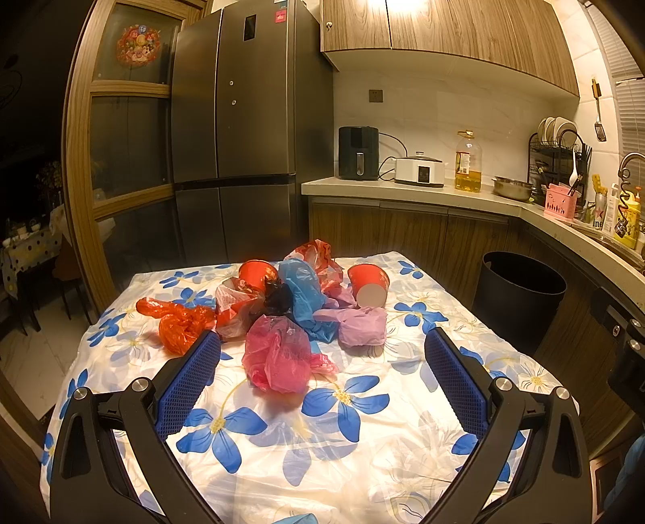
Q: Is point (x=350, y=53) at a shallower depth than point (x=435, y=86)?
a. No
b. Yes
A: b. Yes
Q: Is point (x=422, y=219) at a shallower depth than point (x=438, y=434)?
a. Yes
b. No
A: b. No
Q: Is point (x=472, y=80) at a shallower depth than point (x=258, y=345)?
a. No
b. Yes
A: a. No
Q: From point (x=435, y=86), how far is point (x=438, y=434)?
a. 1668 mm
b. 3599 mm
c. 7769 mm
A: a. 1668 mm
Q: From this vantage point, how far off is point (x=453, y=290)?
a. 333 mm
b. 1031 mm
c. 485 mm
d. 707 mm
A: b. 1031 mm
